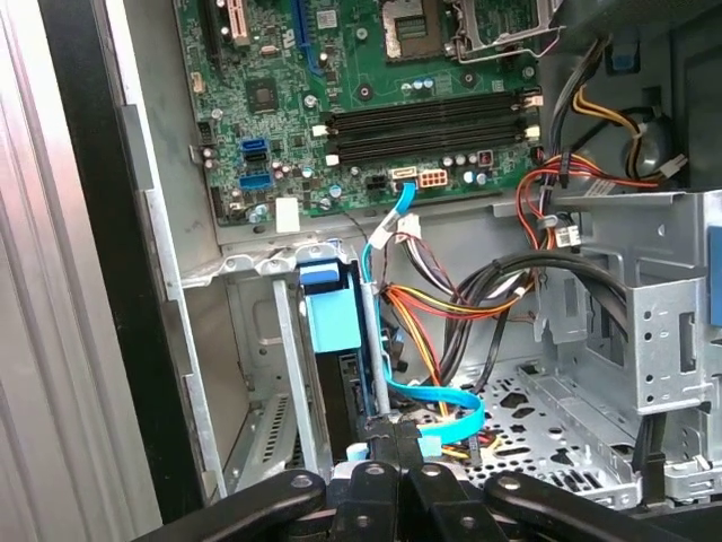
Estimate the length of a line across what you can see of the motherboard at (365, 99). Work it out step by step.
Real span ≈ 24.5 cm
Endpoints: (196, 113), (535, 86)
Span in the image = √((535 - 196)² + (113 - 86)²) = 340 px
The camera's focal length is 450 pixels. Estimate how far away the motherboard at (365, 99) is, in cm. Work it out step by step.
Depth = focal length × real span / span in the image = 450 × 24.5 / 340 = 32.4 cm
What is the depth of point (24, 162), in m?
0.328
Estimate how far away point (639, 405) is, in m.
0.205
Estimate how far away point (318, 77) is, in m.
0.313
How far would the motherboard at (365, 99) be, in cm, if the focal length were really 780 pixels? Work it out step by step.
Depth = focal length × real span / span in the image = 780 × 24.5 / 340 = 56.2 cm
